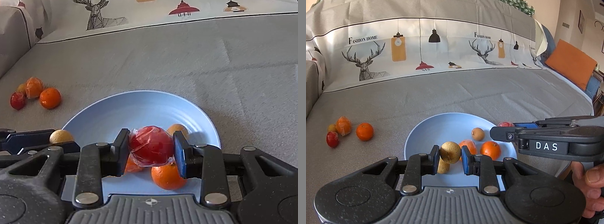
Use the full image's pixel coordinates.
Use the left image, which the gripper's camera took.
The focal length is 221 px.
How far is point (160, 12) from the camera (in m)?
0.573
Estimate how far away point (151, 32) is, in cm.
50.2
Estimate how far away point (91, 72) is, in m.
0.419
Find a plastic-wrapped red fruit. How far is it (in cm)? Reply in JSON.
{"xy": [151, 145], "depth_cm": 12.6}
